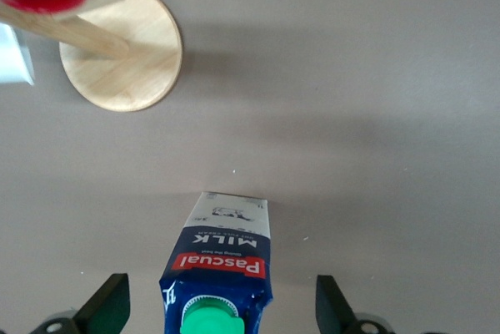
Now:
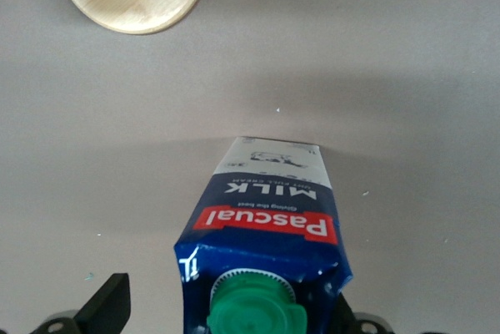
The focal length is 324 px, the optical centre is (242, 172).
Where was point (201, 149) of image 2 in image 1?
[172, 201]
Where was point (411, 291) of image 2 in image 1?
hidden
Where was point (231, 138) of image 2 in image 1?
[197, 192]
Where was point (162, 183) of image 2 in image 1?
[139, 228]
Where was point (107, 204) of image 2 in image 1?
[91, 245]
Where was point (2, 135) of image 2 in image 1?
[5, 187]
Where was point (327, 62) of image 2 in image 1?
[271, 136]
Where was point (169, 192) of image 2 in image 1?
[145, 236]
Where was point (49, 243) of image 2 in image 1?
[36, 280]
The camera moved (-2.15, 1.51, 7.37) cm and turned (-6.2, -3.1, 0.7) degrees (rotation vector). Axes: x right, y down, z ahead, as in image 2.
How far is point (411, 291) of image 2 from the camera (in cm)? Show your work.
Match in image 1: hidden, so can't triangulate
Depth ≈ 33.8 cm
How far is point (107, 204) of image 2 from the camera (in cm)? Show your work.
Match in image 1: (91, 245)
Lens distortion: small
Without the rotation = (91, 245) rotated by (6.2, 3.1, -0.7) degrees = (115, 209)
Disparity in x = 115 − 107 = 8 px, too small to triangulate
Depth ≈ 32.9 cm
